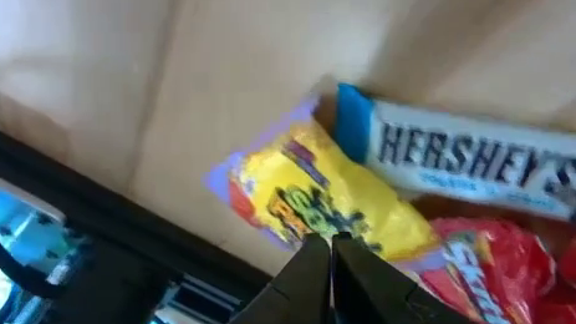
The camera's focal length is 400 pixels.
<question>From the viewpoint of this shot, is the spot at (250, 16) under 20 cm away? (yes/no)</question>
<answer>Yes</answer>
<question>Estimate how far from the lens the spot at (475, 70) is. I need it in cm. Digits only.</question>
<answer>10.1</answer>
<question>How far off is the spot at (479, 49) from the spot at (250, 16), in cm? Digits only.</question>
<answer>5.9</answer>
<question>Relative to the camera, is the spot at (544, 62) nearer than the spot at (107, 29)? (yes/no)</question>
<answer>Yes</answer>
